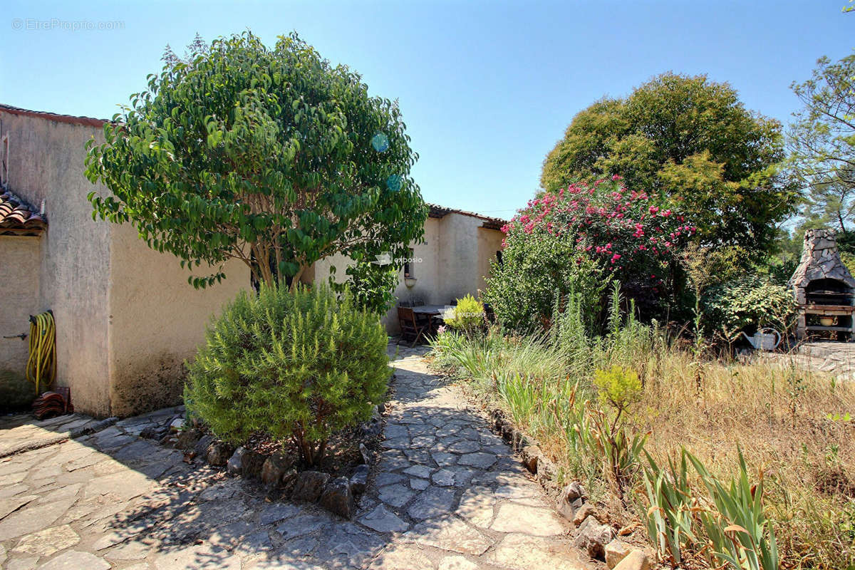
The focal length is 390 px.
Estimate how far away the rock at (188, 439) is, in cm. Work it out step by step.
Endpoints: (177, 437), (200, 437)
Physical span ~ 22.2 cm
Apparent span = 200 - 177 = 23 px
Depth = focal length * physical span / apparent span = 390 * 22.2 / 23 = 376.4 cm
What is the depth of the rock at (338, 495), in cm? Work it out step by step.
Endpoints: (342, 477), (342, 517)
Physical span ~ 28.0 cm
Apparent span = 517 - 477 = 40 px
Depth = focal length * physical span / apparent span = 390 * 28.0 / 40 = 273.0 cm
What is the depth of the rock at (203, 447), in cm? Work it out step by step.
Endpoints: (209, 434), (197, 457)
Physical span ~ 24.6 cm
Apparent span = sqrt((209 - 197)**2 + (457 - 434)**2) = 26 px
Depth = focal length * physical span / apparent span = 390 * 24.6 / 26 = 369.0 cm
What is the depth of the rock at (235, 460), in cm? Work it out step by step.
Endpoints: (239, 446), (234, 474)
Physical span ~ 23.6 cm
Apparent span = sqrt((239 - 234)**2 + (474 - 446)**2) = 28 px
Depth = focal length * physical span / apparent span = 390 * 23.6 / 28 = 328.7 cm
